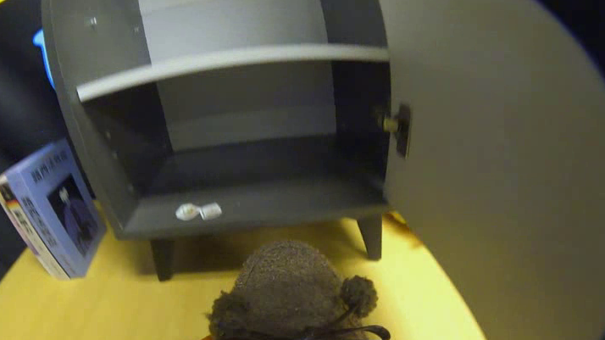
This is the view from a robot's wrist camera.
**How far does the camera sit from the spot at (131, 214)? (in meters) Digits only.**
0.29

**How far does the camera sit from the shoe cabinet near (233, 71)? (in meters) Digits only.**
0.49

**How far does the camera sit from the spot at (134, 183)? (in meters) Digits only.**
0.32

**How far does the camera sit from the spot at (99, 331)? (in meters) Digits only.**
0.22

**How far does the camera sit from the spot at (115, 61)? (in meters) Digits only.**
0.31

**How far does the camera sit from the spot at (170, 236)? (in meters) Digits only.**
0.26

